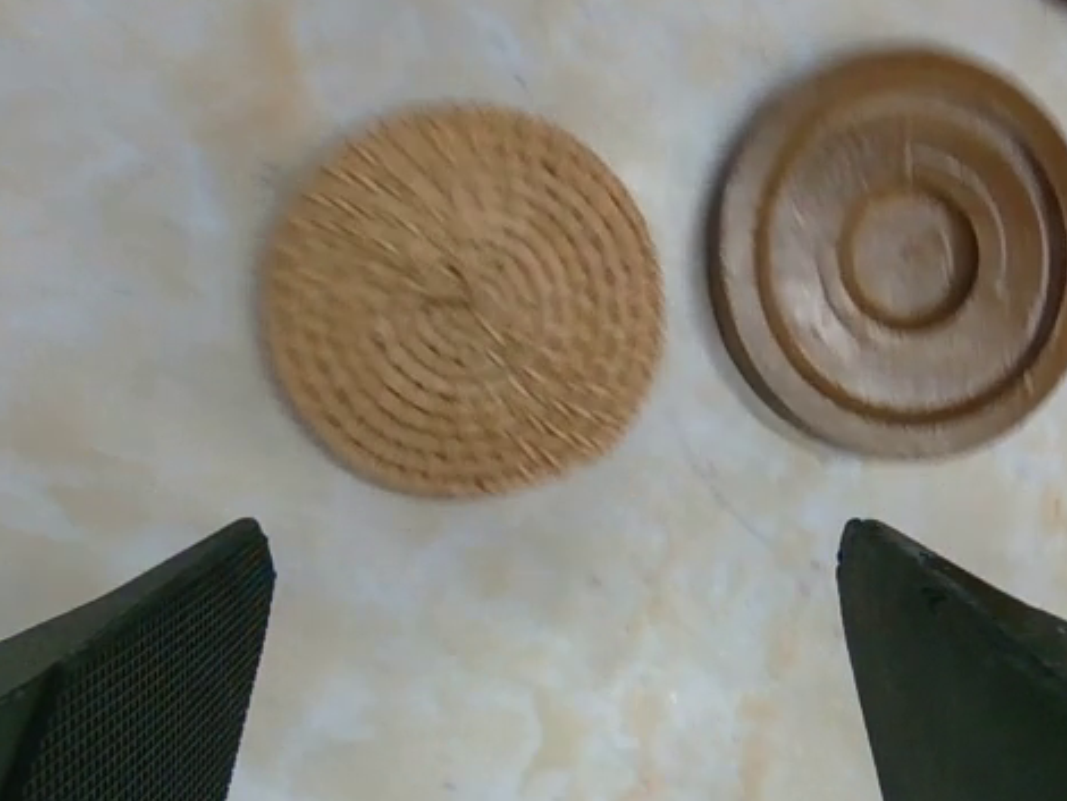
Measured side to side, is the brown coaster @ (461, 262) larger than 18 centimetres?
No.

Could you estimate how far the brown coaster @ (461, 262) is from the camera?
24 centimetres.

